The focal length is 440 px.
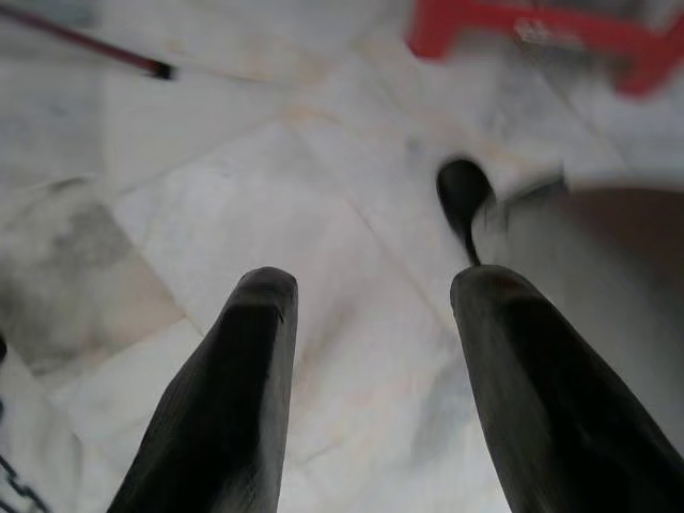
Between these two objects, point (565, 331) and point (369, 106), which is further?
point (369, 106)

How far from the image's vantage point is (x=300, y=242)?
0.643 meters

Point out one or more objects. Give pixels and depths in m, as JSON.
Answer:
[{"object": "red stool", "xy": [535, 28], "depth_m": 0.479}]

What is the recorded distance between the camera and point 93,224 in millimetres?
688

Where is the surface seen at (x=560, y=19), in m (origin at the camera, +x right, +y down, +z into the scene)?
(0.225, -0.261, 0.458)

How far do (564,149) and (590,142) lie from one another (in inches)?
1.36

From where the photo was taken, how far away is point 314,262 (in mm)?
643

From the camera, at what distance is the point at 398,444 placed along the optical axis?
645mm

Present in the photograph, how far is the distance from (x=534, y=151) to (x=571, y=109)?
0.073 m

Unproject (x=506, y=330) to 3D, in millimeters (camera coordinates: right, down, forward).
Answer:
(26, 11, 73)

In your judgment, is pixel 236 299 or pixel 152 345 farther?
pixel 152 345

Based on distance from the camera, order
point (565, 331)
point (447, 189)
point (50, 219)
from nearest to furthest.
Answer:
point (565, 331) → point (447, 189) → point (50, 219)

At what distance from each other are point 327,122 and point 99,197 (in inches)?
15.10

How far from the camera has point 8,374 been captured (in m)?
0.743

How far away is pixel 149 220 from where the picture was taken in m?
0.671

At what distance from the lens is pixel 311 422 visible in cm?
66.2

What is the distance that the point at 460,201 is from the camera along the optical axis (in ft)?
1.983

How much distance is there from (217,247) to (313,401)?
276 mm
